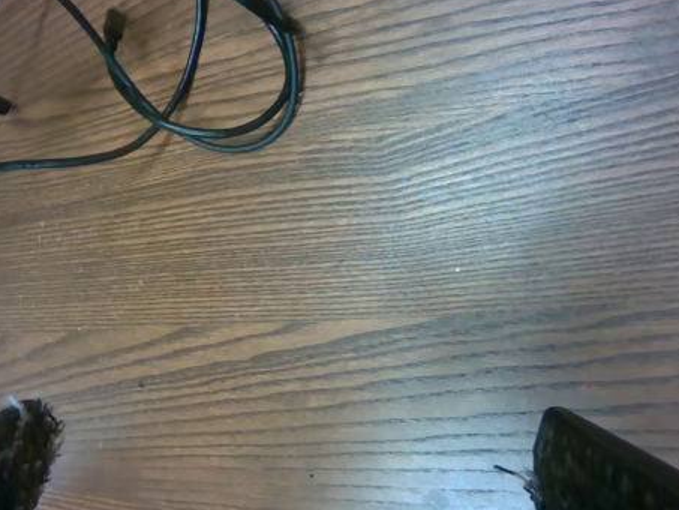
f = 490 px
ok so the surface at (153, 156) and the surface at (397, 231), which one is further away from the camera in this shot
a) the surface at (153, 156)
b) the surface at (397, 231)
a

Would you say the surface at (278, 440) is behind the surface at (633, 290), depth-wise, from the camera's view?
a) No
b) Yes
b

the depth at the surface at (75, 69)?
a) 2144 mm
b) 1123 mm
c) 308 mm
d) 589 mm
c

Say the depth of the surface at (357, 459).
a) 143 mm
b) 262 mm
b

